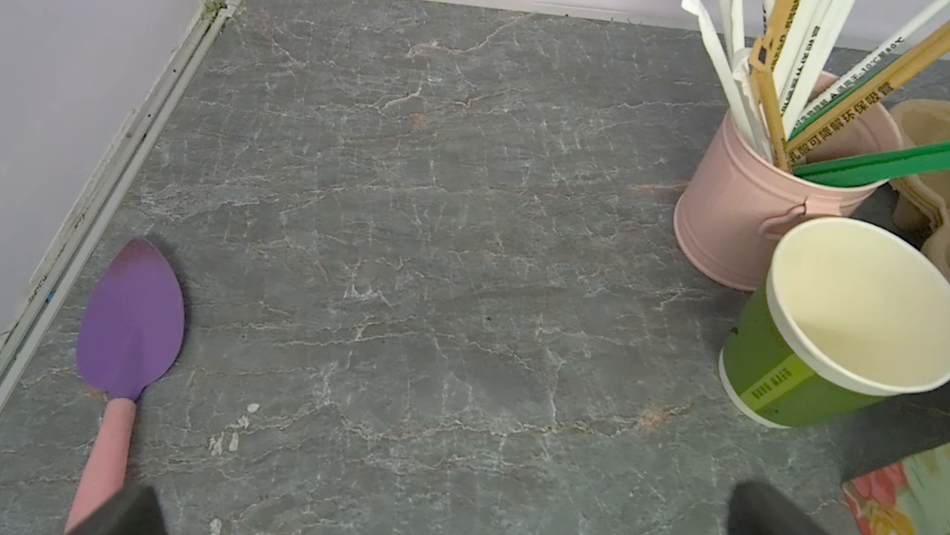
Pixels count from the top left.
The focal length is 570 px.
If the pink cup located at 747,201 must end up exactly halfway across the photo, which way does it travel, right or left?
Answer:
Left
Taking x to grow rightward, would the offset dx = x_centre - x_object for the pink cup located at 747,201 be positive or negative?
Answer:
Negative
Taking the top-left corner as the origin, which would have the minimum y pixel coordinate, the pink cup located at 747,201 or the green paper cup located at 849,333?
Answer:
The pink cup
